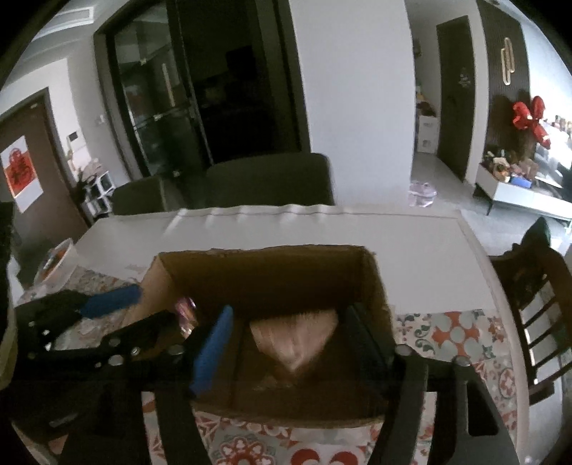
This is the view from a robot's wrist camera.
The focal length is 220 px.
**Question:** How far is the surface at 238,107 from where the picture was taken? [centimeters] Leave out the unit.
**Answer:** 121.4

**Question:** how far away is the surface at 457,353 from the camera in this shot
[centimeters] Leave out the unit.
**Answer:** 21.5

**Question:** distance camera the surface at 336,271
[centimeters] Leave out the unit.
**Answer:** 21.2

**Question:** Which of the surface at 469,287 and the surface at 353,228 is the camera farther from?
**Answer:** surface at 353,228

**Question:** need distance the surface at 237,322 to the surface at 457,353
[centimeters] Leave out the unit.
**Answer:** 32.5

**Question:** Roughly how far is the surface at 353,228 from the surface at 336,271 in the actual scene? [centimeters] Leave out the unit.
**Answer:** 26.5

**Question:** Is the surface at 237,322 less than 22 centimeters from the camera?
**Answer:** No

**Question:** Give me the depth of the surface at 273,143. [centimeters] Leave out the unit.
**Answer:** 136.5

